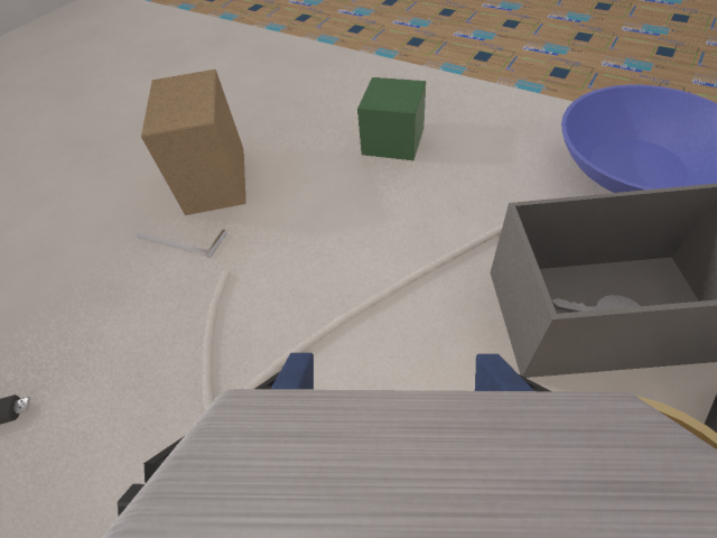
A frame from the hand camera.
whether the bowl located at (643,137) is farther from the viewer than the box located at (195,141)
A: Yes
B: No
A: Yes
whether the bin located at (608,261) is farther from the viewer than the cube located at (392,118)
A: No
B: Yes
A: No
whether the spot at (531,19) is farther from the viewer than the spot at (512,98)
A: No
B: Yes
B: Yes
whether the spot at (127,206) is farther from the viewer than the spot at (194,147)
A: Yes
B: No
A: Yes
whether the spot at (545,85) is farther from the viewer than the spot at (350,369)
A: No
B: Yes
B: Yes
Depth of the spot at (55,39) from the viewer?
A: 27.9cm
B: 53.9cm
B: 53.9cm
